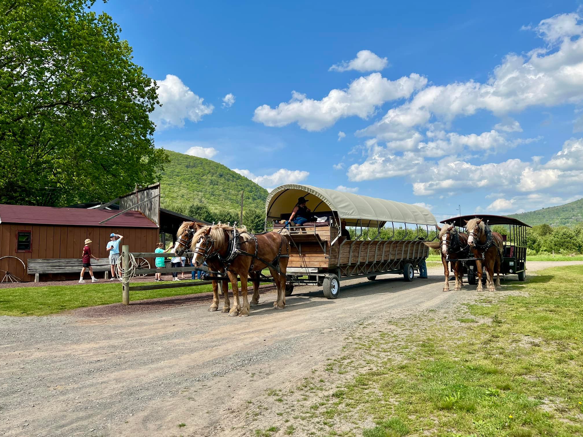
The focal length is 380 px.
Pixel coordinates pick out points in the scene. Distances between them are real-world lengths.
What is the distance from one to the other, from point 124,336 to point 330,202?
7335mm

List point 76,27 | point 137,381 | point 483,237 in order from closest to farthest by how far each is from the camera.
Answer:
point 137,381 < point 483,237 < point 76,27

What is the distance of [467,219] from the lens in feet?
54.0

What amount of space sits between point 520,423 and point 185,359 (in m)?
4.40

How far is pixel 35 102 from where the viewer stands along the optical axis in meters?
22.7

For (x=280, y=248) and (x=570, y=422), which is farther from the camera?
(x=280, y=248)

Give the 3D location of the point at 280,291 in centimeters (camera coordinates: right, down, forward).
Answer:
(-30, 206, 1062)

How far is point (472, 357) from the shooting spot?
5513mm

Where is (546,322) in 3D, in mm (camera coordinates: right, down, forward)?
(5180, 2117, 7644)

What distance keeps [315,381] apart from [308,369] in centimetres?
49

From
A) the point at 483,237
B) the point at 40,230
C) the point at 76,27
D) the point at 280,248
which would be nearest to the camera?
the point at 280,248

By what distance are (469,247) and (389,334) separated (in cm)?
781

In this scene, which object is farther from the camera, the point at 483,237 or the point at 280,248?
the point at 483,237

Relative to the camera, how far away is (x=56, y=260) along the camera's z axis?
1883cm

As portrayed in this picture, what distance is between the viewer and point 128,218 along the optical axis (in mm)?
22587

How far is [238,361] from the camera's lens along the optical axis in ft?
18.7

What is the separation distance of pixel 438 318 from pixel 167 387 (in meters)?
6.34

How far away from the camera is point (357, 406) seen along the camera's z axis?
13.0 feet

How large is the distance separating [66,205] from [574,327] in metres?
30.1

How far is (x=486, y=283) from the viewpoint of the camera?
51.0ft

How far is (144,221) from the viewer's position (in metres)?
22.8

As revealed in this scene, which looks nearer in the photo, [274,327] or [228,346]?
[228,346]

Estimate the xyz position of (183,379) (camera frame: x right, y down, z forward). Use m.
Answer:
(-1.42, 2.11, 4.93)
